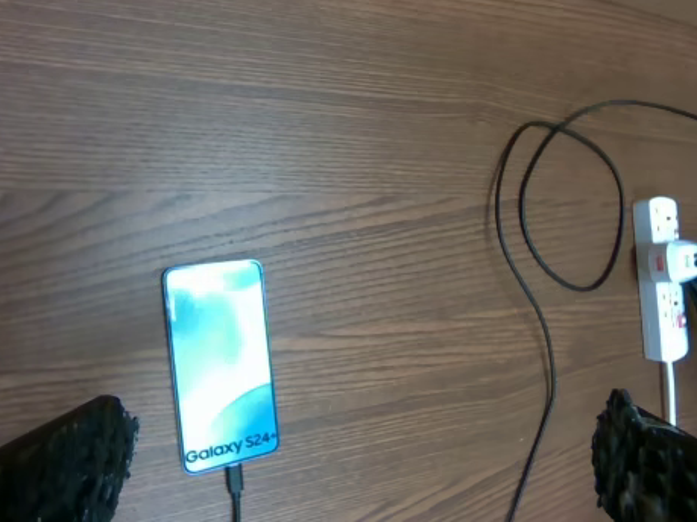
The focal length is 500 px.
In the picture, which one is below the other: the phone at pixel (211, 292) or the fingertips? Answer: The fingertips.
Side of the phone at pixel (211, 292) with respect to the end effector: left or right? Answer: Left.
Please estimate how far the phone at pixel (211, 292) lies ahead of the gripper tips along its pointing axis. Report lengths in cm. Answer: 26cm.
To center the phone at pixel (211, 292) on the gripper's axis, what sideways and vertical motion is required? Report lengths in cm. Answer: Left by 12cm, down by 13cm.
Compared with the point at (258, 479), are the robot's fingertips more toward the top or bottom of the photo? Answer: Top.
